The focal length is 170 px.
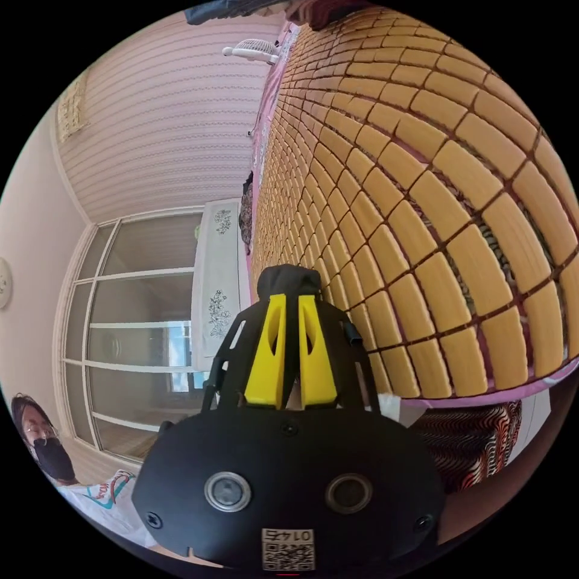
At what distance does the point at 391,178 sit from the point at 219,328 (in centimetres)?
129.0

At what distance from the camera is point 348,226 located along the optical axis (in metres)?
0.13

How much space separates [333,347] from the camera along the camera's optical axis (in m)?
0.08

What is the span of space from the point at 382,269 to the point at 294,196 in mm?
228

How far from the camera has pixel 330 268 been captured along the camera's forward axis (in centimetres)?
16.5

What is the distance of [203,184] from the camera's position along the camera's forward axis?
1460 mm

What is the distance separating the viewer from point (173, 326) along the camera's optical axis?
1.22 m

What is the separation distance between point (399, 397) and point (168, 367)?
155.1 cm

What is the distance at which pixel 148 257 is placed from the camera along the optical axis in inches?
55.75

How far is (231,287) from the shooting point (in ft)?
4.30

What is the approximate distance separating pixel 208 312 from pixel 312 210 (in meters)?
1.24

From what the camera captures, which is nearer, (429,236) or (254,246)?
(429,236)

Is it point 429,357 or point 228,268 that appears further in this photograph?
point 228,268

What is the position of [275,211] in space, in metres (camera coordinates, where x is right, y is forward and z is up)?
(-0.039, 0.407, 0.216)

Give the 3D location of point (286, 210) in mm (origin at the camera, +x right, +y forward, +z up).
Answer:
(-9, 314, 169)

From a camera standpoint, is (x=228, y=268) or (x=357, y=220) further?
(x=228, y=268)

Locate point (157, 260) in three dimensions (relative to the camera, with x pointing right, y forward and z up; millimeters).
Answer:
(-1382, 1422, 368)

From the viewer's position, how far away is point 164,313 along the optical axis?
1.25 metres

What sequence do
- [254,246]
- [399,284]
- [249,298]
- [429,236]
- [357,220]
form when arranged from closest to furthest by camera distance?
[429,236]
[399,284]
[357,220]
[254,246]
[249,298]

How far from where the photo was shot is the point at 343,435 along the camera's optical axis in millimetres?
40

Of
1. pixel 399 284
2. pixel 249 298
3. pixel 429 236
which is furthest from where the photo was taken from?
pixel 249 298

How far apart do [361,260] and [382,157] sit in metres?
0.08

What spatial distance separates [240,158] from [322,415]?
1.94 m
